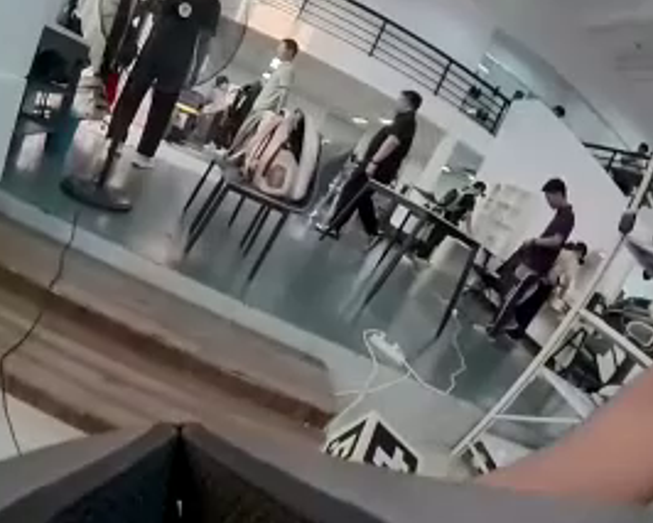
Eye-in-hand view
Query: How far apart, point to point, are point (170,408) and point (300,249)? Measure in metres.
Result: 1.94
Query: Answer this for the image: point (266,430) closer to the camera than point (33,121)? True or false?
Result: True
Query: Tell me the distance from the camera to point (300,249). Measure in metres.
Result: 2.89
Query: Estimate the camera's range to point (170,408). Measure in metres.
Result: 1.06
